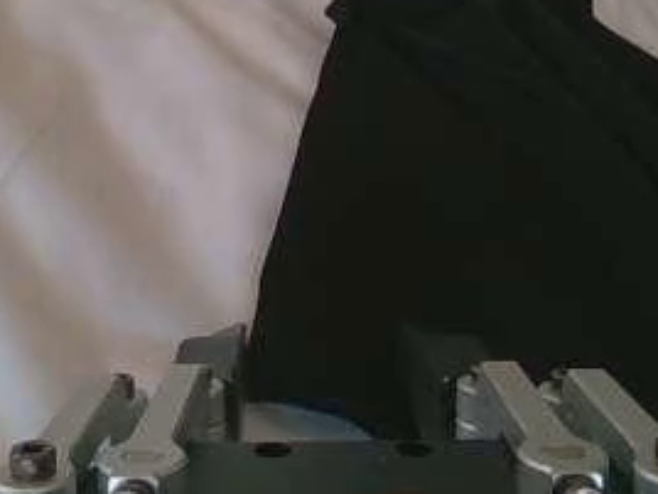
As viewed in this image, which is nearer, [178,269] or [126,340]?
[126,340]

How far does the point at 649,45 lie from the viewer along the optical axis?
555mm

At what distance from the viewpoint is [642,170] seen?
32.1cm

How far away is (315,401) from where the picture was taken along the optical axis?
0.21 metres

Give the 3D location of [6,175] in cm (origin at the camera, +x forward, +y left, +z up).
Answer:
(21.7, 7.4, 1.6)

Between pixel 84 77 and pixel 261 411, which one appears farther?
pixel 84 77

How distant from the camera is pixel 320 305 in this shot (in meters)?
0.23

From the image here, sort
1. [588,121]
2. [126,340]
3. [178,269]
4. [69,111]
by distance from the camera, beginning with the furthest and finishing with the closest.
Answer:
[588,121] > [69,111] > [178,269] > [126,340]

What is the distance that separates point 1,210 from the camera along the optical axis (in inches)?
8.20

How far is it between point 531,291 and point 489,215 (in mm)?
29

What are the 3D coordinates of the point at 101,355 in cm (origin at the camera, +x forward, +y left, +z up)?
(19.3, 4.5, -2.1)

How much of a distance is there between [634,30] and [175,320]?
43.3 cm

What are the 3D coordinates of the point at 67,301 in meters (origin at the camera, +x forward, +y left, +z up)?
(0.198, 0.054, -0.011)

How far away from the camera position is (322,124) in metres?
0.28

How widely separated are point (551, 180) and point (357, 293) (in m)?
0.10

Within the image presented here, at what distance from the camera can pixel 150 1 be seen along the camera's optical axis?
0.32 m

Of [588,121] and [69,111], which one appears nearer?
[69,111]

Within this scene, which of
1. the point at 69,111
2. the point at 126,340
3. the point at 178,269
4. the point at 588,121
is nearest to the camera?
the point at 126,340

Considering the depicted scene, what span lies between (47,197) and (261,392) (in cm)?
6.6

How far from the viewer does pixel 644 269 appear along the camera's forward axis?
281mm

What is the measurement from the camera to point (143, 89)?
271 millimetres

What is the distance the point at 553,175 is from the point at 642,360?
0.07 metres

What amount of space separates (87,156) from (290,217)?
53mm
